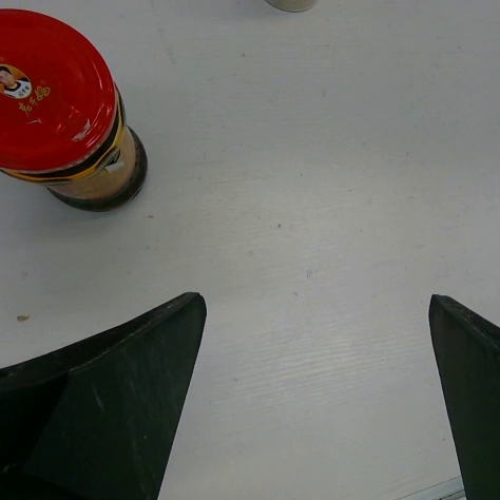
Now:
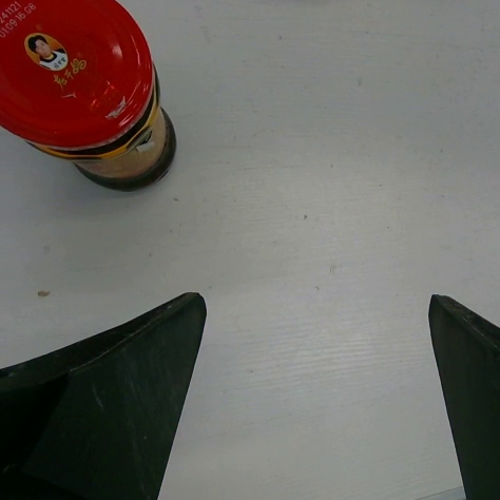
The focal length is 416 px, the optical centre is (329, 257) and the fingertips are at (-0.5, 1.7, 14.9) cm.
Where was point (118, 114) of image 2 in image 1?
[83, 136]
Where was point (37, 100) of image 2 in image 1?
[3, 128]
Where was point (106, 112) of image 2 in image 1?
[71, 135]
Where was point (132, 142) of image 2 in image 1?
[100, 163]
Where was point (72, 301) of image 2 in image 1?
[52, 323]
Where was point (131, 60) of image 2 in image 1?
[93, 84]
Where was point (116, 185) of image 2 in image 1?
[90, 206]
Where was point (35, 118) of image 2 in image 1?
[2, 145]
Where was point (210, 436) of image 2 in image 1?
[198, 447]
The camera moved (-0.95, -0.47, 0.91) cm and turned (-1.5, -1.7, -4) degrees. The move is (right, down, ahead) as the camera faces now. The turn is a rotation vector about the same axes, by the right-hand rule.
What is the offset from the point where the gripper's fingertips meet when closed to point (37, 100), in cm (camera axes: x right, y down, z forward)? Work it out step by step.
In image 1: (3, 128)
Lens distortion: small
Without the rotation = (3, 128) rotated by (1.5, 1.7, 4) degrees = (30, 97)
Shift in x = 30 - 37 = -7 px, too small to triangulate
Depth ~ 15.4 cm
Right of the camera ~ -11.0 cm
Down from the camera ~ -5.9 cm
From the fingertips = (right, down, depth) - fingertips = (-11.0, -5.9, 15.4) - (-0.5, 1.7, 14.9) = (-10.5, -7.6, 0.5) cm
Would the fingertips close on that exact spot? no
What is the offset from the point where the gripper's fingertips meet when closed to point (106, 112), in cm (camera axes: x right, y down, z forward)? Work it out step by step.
In image 1: (71, 135)
Lens distortion: small
Without the rotation = (71, 135) rotated by (1.5, 1.7, 4) degrees = (95, 108)
Shift in x = 95 - 106 = -11 px
Pixels from centre = 95 - 329 = -234 px
Depth = (focal length * move right - pixels from centre * move ahead) / shift = (416 * (-0.95) - (-234) * 0.91) / (-11) = (-395.2 - (-212.94)) / (-11) = -182.26 / (-11) = 16.6 cm
Right of the camera ~ -9.1 cm
Down from the camera ~ -5.8 cm
From the fingertips = (right, down, depth) - fingertips = (-9.1, -5.8, 16.6) - (-0.5, 1.7, 14.9) = (-8.6, -7.5, 1.7) cm
Would the fingertips close on that exact spot? no
